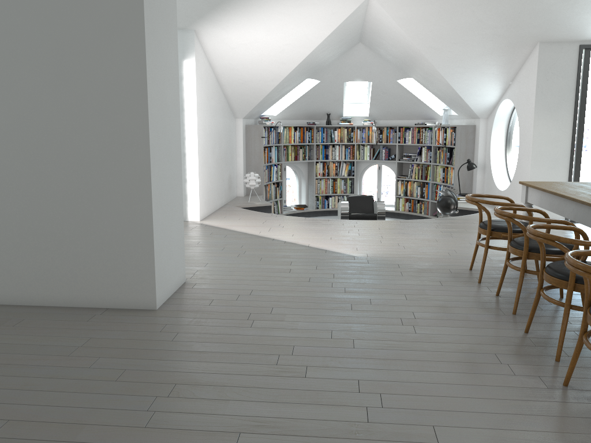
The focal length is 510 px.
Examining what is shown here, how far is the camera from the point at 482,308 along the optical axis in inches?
148

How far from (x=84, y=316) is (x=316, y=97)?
8006 mm

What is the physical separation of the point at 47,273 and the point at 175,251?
0.95 metres

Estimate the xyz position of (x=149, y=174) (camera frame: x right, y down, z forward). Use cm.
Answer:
(-102, -22, 359)

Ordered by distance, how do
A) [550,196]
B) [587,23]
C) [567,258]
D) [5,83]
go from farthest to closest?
[587,23], [550,196], [5,83], [567,258]

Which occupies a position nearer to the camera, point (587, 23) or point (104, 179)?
point (104, 179)

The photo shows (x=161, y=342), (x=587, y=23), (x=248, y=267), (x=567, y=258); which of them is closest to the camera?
(x=567, y=258)

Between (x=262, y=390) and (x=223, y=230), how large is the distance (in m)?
4.13

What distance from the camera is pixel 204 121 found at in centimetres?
740

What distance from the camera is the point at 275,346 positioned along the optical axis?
312 centimetres

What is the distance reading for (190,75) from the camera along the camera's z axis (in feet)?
22.8

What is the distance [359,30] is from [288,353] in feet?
20.9

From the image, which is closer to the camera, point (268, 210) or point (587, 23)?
point (587, 23)

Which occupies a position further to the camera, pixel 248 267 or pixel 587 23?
pixel 587 23

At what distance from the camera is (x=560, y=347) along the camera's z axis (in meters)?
2.92

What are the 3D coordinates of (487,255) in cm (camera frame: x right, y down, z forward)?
(201, 51, 535)

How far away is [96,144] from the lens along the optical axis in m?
3.60

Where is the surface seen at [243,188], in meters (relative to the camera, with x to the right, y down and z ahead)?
(-1.00, -0.33, 9.80)

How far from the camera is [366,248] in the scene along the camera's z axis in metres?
5.62

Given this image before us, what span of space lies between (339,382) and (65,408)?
135 centimetres

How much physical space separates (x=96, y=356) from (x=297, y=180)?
18364 millimetres

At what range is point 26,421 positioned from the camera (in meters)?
2.33

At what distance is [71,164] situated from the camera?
143 inches
